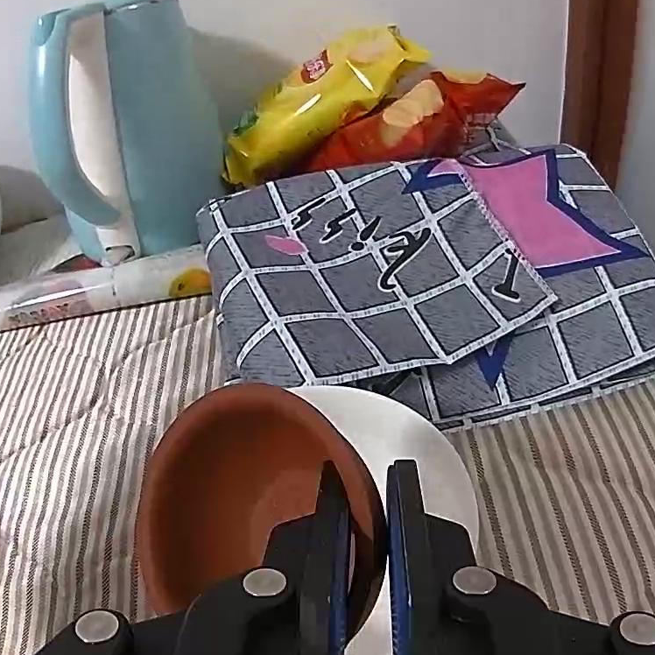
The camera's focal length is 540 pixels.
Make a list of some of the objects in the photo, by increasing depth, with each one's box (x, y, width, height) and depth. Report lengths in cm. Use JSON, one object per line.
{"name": "red snack bag", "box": [301, 71, 222, 101], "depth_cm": 32.8}
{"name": "yellow snack bag", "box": [224, 26, 205, 161], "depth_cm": 37.5}

